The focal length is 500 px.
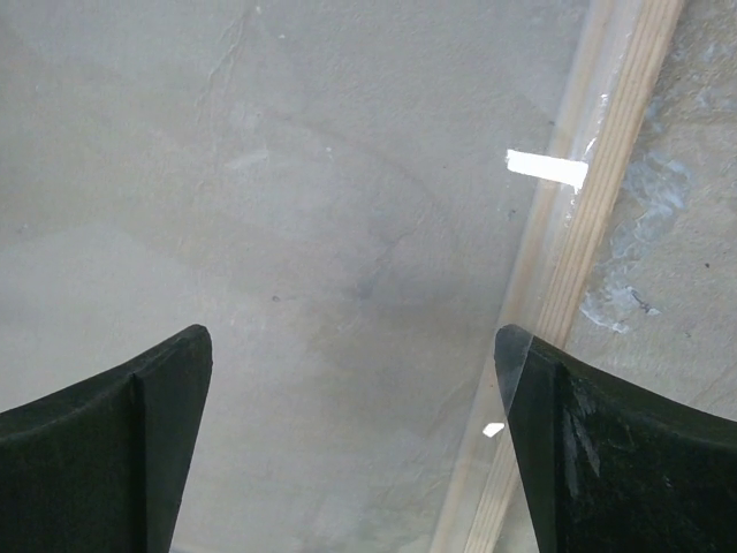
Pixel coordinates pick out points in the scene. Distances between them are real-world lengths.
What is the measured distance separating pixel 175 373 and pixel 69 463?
0.145 ft

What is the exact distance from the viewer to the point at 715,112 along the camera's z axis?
15.3 cm

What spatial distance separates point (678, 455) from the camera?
0.066 metres

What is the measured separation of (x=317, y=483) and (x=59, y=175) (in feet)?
0.549

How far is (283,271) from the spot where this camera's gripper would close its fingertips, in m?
0.055

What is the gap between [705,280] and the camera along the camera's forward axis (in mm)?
165

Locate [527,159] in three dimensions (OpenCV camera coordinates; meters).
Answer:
(0.052, -0.038, 0.166)

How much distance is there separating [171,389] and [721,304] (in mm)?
171

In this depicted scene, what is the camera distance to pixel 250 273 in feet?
0.640

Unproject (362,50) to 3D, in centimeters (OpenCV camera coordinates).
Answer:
(-0.2, -7.5, 16.7)

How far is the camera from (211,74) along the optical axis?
17.9 centimetres

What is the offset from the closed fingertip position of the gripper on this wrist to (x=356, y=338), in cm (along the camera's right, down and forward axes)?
(0.0, 0.6, 4.4)

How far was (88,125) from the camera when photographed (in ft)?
0.631

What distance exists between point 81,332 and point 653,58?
0.241 metres

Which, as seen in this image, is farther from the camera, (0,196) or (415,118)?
(0,196)

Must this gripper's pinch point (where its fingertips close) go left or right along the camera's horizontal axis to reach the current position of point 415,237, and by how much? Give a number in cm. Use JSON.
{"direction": "right", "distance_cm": 2.1}

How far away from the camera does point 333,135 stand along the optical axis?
17.6cm

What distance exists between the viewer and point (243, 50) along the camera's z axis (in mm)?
174

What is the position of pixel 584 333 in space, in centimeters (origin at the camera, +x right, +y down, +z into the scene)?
(7.6, 2.0, 17.7)

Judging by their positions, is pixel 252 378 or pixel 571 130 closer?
pixel 571 130

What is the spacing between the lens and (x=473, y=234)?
17.5 cm

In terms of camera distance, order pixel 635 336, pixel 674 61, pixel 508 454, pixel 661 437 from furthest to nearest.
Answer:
1. pixel 508 454
2. pixel 635 336
3. pixel 674 61
4. pixel 661 437

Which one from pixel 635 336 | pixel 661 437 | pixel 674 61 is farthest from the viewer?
pixel 635 336

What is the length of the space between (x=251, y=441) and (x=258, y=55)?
15.5 centimetres

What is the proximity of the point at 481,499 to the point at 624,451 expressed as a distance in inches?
5.38

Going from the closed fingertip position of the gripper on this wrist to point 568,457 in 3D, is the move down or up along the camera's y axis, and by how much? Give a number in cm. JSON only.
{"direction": "down", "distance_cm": 1.9}

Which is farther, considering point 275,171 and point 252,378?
point 252,378
